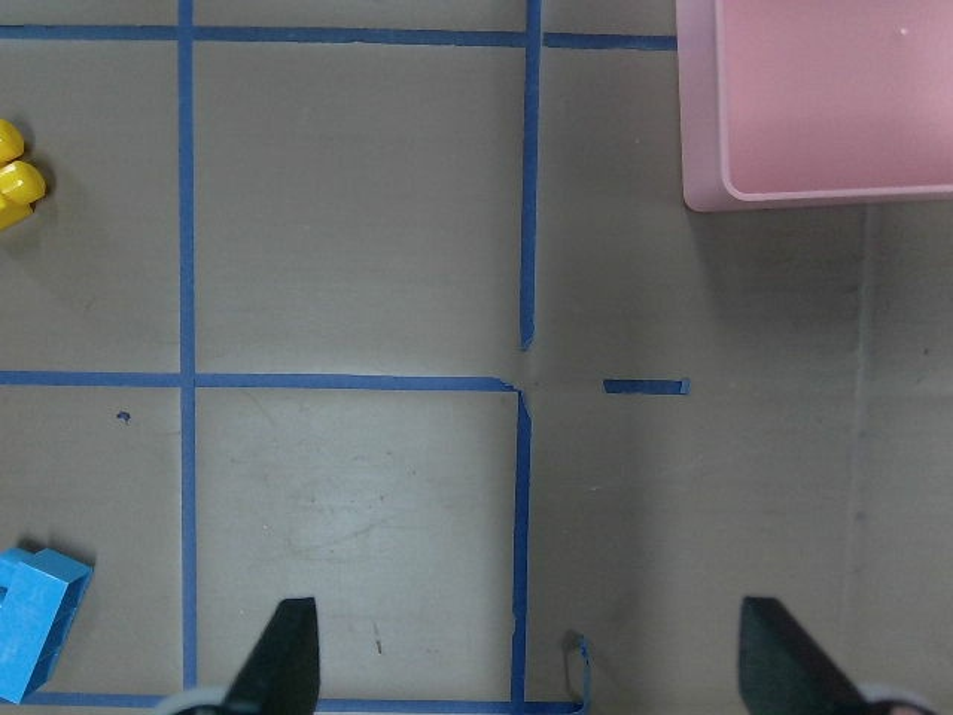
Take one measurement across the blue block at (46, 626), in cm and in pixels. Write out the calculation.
Actual size ≈ 9.7 cm
Edges: (46, 550), (46, 681)
Apparent size = 681 - 550 = 131 px
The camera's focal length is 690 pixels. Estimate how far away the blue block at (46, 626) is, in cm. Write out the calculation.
Distance from the camera = focal length * actual size / apparent size = 690 * 9.7 / 131 = 51.1 cm
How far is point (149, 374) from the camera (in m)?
0.492
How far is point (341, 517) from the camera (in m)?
0.500
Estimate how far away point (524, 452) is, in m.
0.496
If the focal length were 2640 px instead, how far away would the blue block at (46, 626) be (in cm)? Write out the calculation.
Distance from the camera = focal length * actual size / apparent size = 2640 * 9.7 / 131 = 195.5 cm
